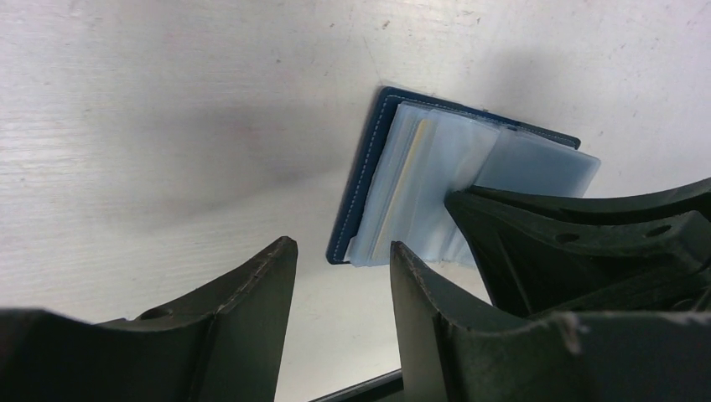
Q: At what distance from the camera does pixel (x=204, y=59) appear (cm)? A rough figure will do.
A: around 14 centimetres
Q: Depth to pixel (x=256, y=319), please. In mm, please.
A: around 93 millimetres
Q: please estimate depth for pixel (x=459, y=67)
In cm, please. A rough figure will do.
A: around 19 centimetres
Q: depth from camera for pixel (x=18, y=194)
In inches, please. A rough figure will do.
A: around 5 inches
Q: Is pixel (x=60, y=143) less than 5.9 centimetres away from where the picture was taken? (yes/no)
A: no
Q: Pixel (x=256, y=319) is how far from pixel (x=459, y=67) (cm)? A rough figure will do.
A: around 17 centimetres
